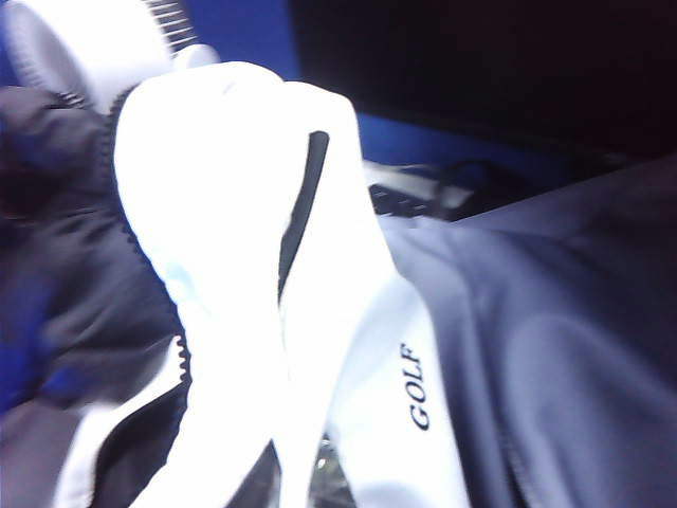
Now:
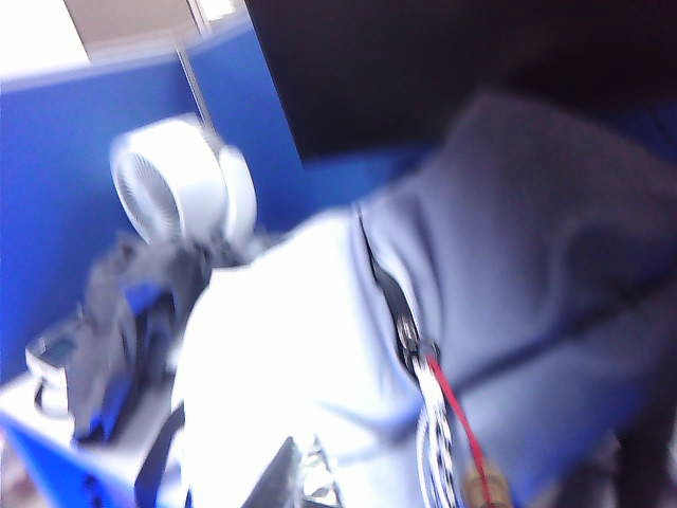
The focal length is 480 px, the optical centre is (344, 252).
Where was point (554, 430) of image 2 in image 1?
out of view
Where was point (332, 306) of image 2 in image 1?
out of view
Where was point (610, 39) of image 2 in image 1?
out of view
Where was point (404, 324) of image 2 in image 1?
out of view
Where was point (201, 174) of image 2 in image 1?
[147, 78]
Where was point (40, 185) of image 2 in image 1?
out of view
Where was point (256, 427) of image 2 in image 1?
out of view
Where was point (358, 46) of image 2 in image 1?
out of view
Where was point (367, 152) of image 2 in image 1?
[409, 123]
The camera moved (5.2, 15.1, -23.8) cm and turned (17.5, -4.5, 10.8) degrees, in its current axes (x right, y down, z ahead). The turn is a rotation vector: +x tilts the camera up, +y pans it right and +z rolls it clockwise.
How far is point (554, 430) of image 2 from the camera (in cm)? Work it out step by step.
Same point in image 1: out of view, so can't triangulate
Depth ≈ 25.3 cm
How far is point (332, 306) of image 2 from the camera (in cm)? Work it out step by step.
Same point in image 1: out of view, so can't triangulate
Depth ≈ 39.3 cm
